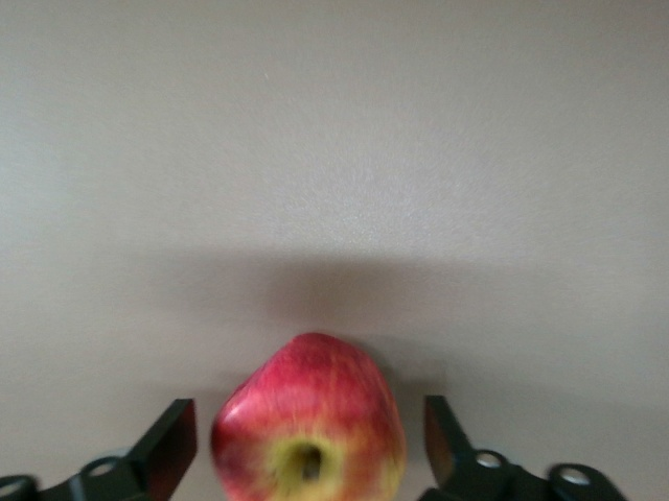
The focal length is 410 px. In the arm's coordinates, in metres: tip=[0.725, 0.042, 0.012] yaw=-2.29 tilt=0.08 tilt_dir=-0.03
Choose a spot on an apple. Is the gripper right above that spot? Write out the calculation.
Apple: pixel (309, 430)
Going straight down, the gripper lands at: (312, 407)
Gap right in the image ≈ 0.004 m
Gap up in the image ≈ 0.010 m, ignoring height (the point only appears below the landing spot because of the viewpoint)
Image right, in the arm's axes = (cos(yaw), sin(yaw)) = (cos(-2.29), sin(-2.29)) = (-0.659, -0.752)
Image up, in the arm's axes = (-sin(yaw), cos(yaw)) = (0.752, -0.659)
Move = gap right · image right + gap up · image up = 0.004 · (-0.659, -0.752) + 0.010 · (0.752, -0.659) = (0.005, -0.010) m
Goal = tip + move = (0.725, 0.042) + (0.005, -0.010) = (0.730, 0.032) m
Length of the move = √(0.005² + (-0.010)²) = 0.011 m
Lined up (within 0.02 m)? 0.011 < 0.02, so yes
